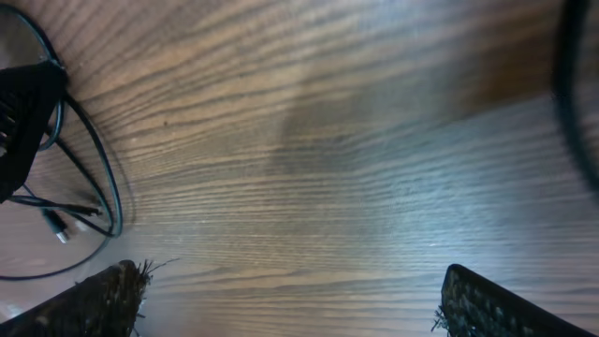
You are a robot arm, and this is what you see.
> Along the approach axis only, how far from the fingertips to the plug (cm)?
20.4 centimetres in the pointing direction.
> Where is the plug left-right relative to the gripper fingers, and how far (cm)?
Probably 26.8 centimetres left.
